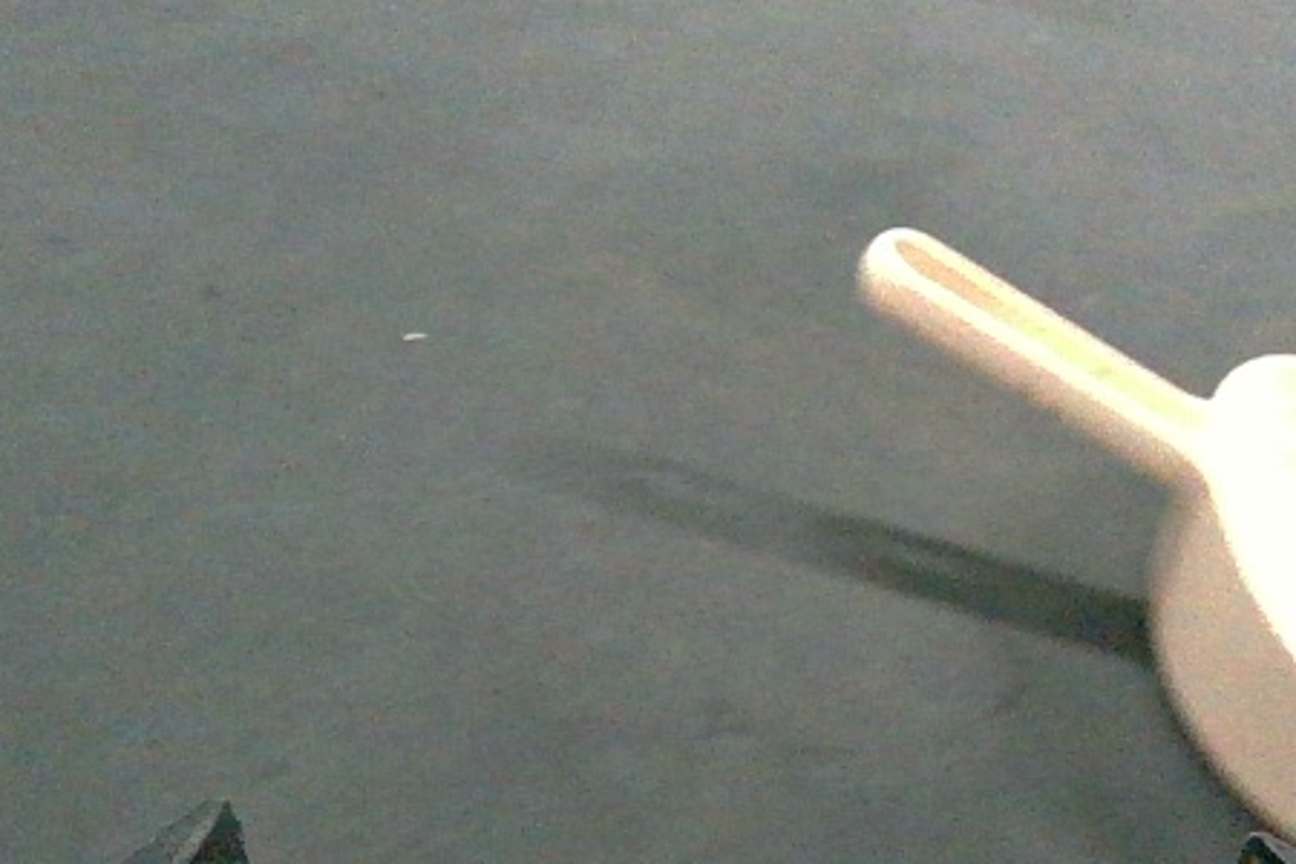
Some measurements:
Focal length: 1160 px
Prompt: How much distance separates the camera from the beige handle @ (x=920, y=280), in millimeters?
Response: 349

